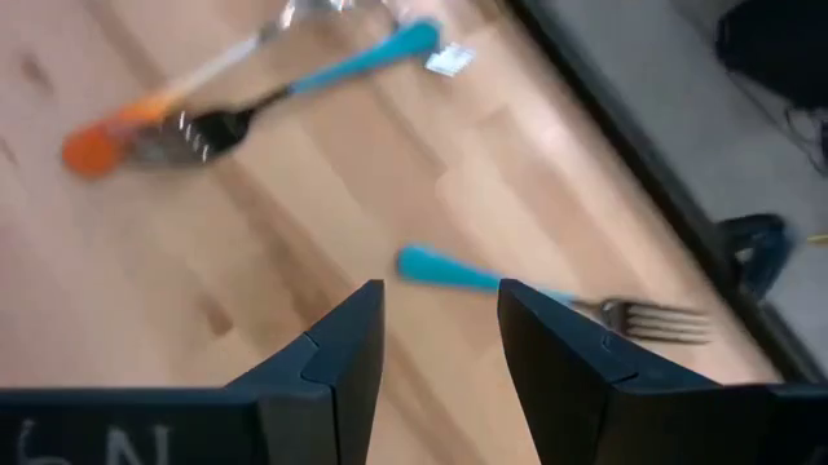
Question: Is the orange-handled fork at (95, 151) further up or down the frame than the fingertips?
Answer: Up.

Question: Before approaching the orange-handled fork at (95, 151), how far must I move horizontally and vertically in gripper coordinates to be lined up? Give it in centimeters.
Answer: Left by 15.8cm, then up by 2.1cm.

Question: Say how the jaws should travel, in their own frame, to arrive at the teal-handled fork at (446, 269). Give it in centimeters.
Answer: Right by 0.9cm, then down by 5.0cm, then forward by 12.1cm.

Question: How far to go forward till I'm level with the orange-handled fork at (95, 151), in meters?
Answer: 0.099m.

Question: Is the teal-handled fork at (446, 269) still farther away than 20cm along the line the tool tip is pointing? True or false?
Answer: False.

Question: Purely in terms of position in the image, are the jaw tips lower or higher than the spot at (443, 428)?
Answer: Higher.

